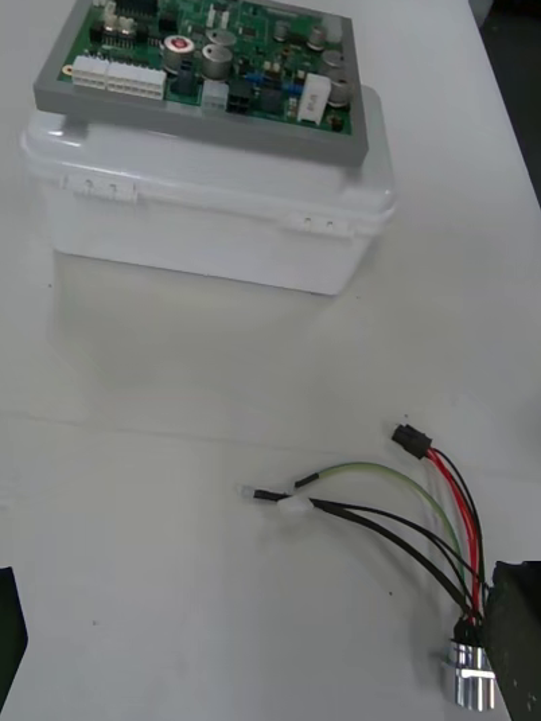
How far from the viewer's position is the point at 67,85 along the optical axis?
0.291 metres

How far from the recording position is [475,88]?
68.5 cm

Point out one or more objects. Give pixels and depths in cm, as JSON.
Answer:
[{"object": "socket", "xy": [471, 684], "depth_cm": 29.5}]

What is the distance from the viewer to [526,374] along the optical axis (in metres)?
0.442

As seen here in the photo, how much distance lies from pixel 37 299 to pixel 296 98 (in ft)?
0.754

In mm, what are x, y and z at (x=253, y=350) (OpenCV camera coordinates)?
(-13, -8, 399)

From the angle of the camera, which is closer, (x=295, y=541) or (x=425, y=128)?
(x=295, y=541)

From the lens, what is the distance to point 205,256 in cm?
39.9

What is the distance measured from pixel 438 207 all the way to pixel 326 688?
1.433 ft

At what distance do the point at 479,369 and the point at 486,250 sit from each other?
5.74 inches

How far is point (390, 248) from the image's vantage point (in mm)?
488

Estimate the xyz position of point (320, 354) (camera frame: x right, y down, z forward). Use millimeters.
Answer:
(39, -5, 410)

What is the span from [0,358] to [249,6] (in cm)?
30.7

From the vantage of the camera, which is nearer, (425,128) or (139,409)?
(139,409)

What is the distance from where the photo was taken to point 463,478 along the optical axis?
1.241 ft

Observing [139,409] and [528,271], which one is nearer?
[139,409]

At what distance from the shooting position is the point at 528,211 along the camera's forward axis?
1.846 feet

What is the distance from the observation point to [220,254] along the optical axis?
0.397 m
